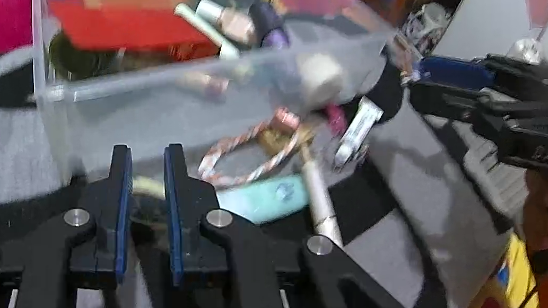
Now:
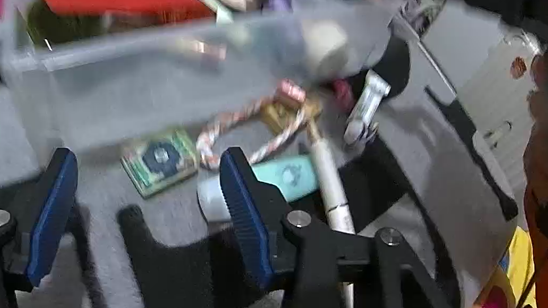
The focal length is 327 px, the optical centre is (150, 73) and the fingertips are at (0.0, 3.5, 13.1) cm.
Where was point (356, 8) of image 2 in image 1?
[349, 41]
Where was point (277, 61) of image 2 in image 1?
[274, 91]
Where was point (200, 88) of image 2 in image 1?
[205, 116]
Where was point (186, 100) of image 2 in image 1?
[193, 127]
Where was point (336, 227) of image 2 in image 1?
[324, 239]
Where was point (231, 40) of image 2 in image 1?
[233, 74]
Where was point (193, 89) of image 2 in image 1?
[198, 116]
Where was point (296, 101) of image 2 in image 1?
[290, 127]
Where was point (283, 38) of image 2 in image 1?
[280, 71]
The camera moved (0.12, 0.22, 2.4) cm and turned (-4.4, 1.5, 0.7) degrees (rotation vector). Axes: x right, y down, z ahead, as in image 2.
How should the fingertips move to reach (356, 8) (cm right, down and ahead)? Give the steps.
Same point in image 1: (349, 41)
Lens distortion: too large to triangulate
Depth by eye ≈ 16.2 cm
Right of the camera ≈ 12.2 cm
Down from the camera ≈ -3.8 cm
Offset = (right, down, depth) - fingertips = (12.2, -3.8, 16.2) - (0.0, 3.5, 13.1) = (12.2, -7.3, 3.1) cm
Is that point where the fingertips would close? no
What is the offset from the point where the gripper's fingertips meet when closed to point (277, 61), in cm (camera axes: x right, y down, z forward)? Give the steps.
Same point in image 1: (274, 91)
Lens distortion: small
Without the rotation = (274, 91) rotated by (4.4, -1.5, -0.7) degrees = (264, 64)
Disparity in x = 264 - 277 = -13 px
Pixels from centre = 264 - 150 = 114 px
Depth = (focal length * move right - pixels from centre * move ahead) / disparity = (327 * 0.12 - 114 * 2.4) / (-13) = (39.24 - 273.6) / (-13) = -234.36 / (-13) = 18.0 cm
Right of the camera ≈ 7.4 cm
Down from the camera ≈ -0.7 cm
Offset = (right, down, depth) - fingertips = (7.4, -0.7, 18.0) - (0.0, 3.5, 13.1) = (7.4, -4.2, 4.9) cm
Is that point where the fingertips would close? no
